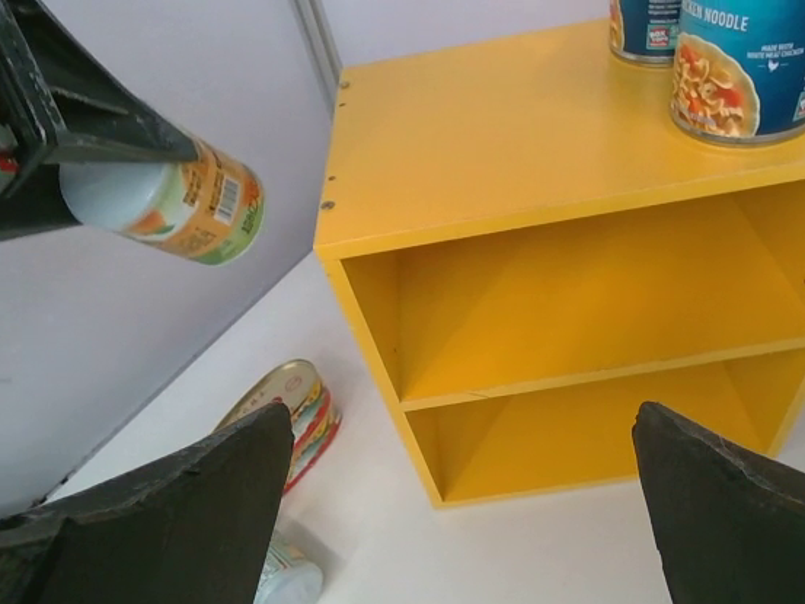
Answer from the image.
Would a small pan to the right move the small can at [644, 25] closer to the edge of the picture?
No.
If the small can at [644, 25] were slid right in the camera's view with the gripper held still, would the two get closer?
No.
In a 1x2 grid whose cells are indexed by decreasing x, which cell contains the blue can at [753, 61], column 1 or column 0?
Column 0.
